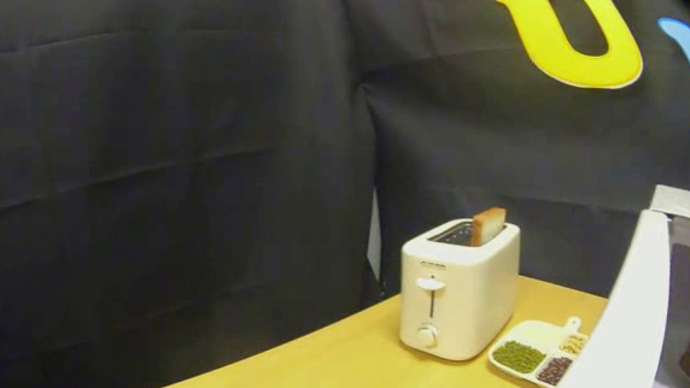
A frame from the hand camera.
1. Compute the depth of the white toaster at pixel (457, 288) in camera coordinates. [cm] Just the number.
46.5
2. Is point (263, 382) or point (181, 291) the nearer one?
point (263, 382)
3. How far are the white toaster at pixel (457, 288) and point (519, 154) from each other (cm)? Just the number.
47.9
